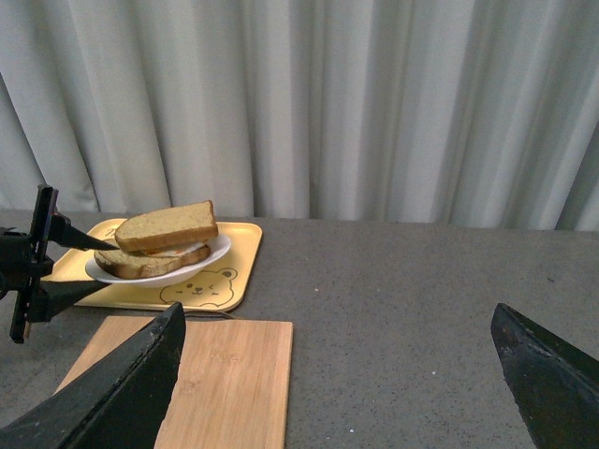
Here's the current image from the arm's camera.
Input: Find the real distance, not the image one, between the spot at pixel (19,51) and the spot at pixel (214,36).
(A) 31.2cm
(B) 14.9cm
(C) 7.1cm
(D) 65.5cm
Output: A
Input: So how far away from us is the spot at pixel (19,51) in this picture?
(A) 98.5cm
(B) 58.0cm
(C) 167.1cm
Output: B
Input: Estimate how far from the lens the spot at pixel (350,272) is.
(A) 57.5cm
(B) 40.6cm
Output: A
Input: Is the spot at pixel (505,236) nearer to the point the photo was taken from than the spot at pixel (15,240)?
(A) Yes
(B) No
Output: B
Input: The spot at pixel (416,50) is how far from the camera?
(A) 28.3cm
(B) 262.5cm
(C) 59.5cm
(D) 124.9cm
Output: C
Input: What distance is the spot at pixel (282,313) from the camera at?
(A) 105.5cm
(B) 72.3cm
(C) 49.6cm
Output: C
